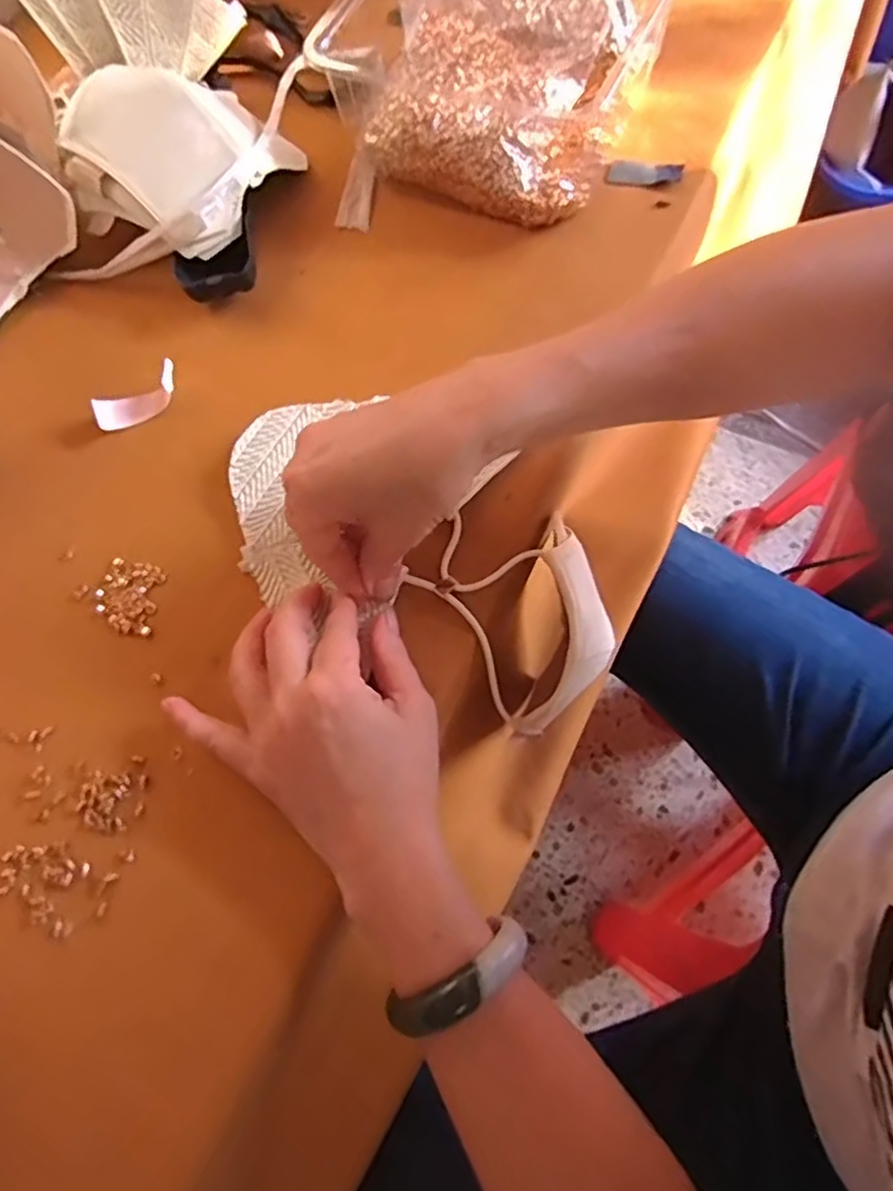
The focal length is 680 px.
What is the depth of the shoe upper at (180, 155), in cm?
44.2
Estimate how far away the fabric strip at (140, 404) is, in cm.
42.3
